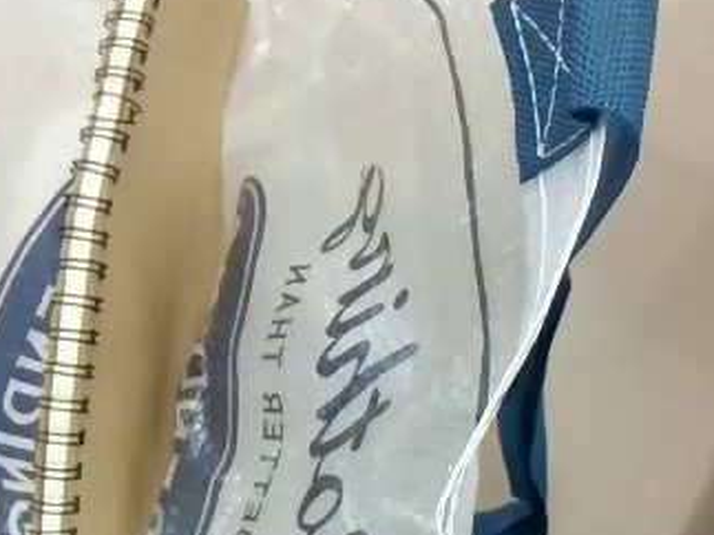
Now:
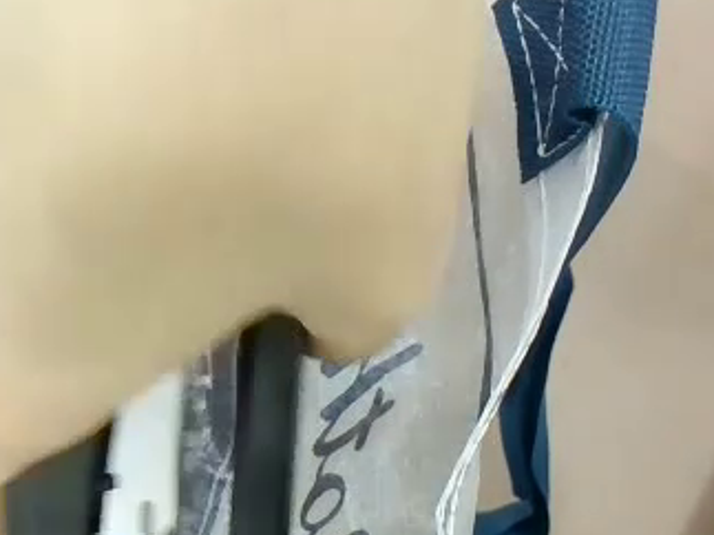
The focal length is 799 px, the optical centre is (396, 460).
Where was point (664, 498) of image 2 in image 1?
[663, 498]
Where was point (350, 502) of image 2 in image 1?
[347, 503]
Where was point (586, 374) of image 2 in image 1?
[586, 375]
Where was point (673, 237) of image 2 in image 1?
[672, 238]
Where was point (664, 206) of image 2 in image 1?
[663, 207]
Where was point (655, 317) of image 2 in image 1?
[655, 317]
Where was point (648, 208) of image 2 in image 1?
[648, 209]
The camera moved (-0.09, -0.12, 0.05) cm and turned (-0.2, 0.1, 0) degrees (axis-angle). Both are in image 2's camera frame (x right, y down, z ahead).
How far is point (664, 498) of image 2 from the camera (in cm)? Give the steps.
In image 1: (663, 498)
Lens distortion: too large to triangulate
Depth by eye ≈ 33.9 cm
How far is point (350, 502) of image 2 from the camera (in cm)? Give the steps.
In image 1: (347, 503)
Lens distortion: small
With the camera's turn undone = (347, 503) rotated by (0.2, -0.1, 0) degrees = (346, 500)
Parallax in x = 346 - 350 = -4 px, too small to triangulate
Depth by eye ≈ 19.9 cm
